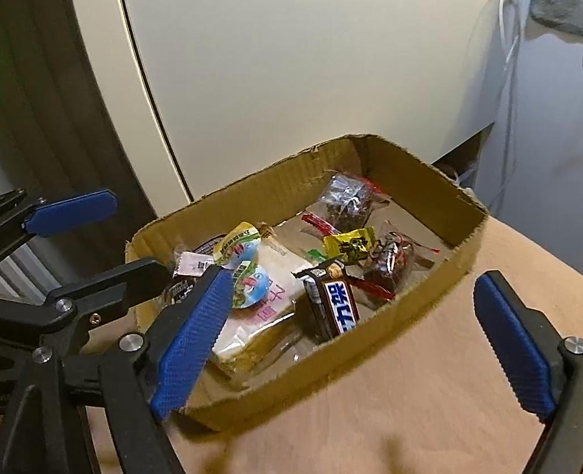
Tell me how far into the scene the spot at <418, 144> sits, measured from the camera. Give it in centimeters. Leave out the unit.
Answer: 52.5
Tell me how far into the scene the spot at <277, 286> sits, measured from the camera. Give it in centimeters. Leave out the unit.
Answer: 24.9
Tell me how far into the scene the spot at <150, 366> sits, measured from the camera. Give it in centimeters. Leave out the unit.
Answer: 7.7
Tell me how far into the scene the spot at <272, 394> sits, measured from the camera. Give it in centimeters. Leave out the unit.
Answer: 20.6
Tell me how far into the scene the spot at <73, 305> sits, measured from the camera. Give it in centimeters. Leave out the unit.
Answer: 10.9
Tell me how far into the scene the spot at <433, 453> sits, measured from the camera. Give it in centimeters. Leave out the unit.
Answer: 18.5
